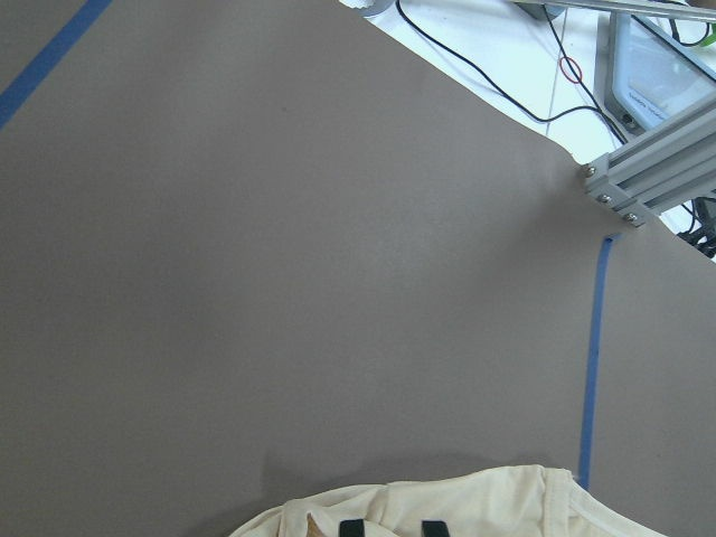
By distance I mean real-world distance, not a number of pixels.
Prompt: Estimate the distance that separates the spot at pixel (100, 123) and the spot at pixel (263, 131).
Response: Around 9.1 cm, point to point.

Prompt: What's the range from the camera to the spot at pixel (100, 123)?
Response: About 27.5 cm.

Prompt: need distance the spot at pixel (114, 416) to the spot at pixel (24, 69)
Response: Approximately 18.3 cm.

Prompt: Which has more distance from the camera: the spot at pixel (114, 416) or the spot at pixel (655, 48)?
Response: The spot at pixel (655, 48) is the more distant one.

Prompt: is the camera less than 50 cm away from the spot at pixel (166, 446)
Response: Yes.

Prompt: I'd like the distance from the camera to the spot at pixel (161, 213).
Response: Roughly 27.4 cm from the viewpoint.

Prompt: Estimate the depth separation of the spot at pixel (263, 131) relative to the spot at pixel (24, 69).
Response: Depth difference is 5.4 cm.

